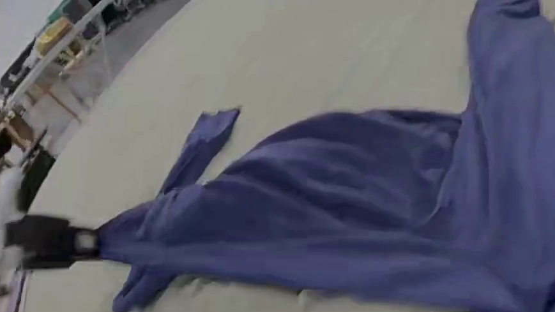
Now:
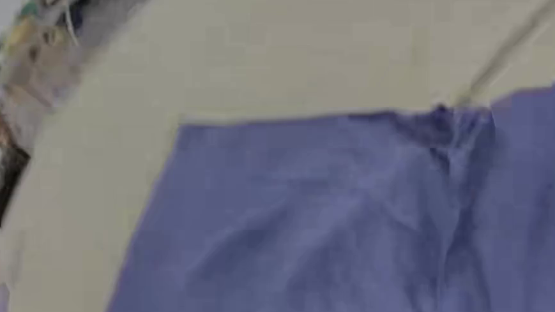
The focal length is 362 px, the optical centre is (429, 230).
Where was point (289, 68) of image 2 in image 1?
[319, 67]
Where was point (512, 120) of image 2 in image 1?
[534, 111]
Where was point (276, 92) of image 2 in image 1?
[306, 88]
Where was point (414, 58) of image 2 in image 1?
[439, 57]
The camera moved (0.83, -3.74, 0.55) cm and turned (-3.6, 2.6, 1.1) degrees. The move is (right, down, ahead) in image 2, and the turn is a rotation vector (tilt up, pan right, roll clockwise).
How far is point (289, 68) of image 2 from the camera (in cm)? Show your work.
Same point in image 1: (319, 67)
Lens distortion: too large to triangulate
Depth by eye ≈ 44.3 cm
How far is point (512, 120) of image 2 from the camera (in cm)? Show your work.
Same point in image 1: (534, 111)
Lens distortion: too large to triangulate
Depth by eye ≈ 33.8 cm
